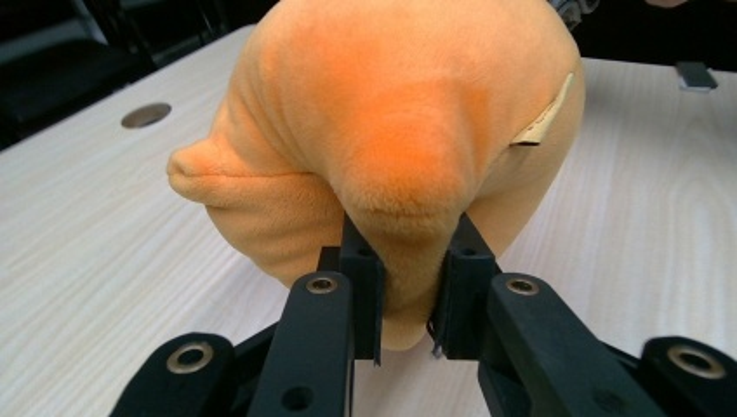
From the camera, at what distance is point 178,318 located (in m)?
0.204

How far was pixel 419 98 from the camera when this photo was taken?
0.253 feet

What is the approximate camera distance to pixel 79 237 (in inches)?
10.22

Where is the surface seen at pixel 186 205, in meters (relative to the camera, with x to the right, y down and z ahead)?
(-0.132, -0.002, 0.272)

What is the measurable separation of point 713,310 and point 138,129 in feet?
1.467

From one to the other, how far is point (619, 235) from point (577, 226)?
0.022 m

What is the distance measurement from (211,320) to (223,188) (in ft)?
0.419

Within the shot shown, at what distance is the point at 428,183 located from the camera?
0.231 feet

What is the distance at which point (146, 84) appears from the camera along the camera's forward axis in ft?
1.444

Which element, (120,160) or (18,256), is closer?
(18,256)

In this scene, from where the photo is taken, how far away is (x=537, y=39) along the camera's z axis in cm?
10.3

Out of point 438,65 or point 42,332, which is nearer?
point 438,65

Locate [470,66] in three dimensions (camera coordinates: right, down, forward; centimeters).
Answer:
(2.6, -3.6, 9.5)

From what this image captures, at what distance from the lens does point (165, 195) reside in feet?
0.930

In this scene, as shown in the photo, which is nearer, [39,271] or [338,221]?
[338,221]

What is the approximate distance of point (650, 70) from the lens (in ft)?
1.140

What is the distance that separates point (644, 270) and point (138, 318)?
27.5cm

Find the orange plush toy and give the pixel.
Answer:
(391, 131)
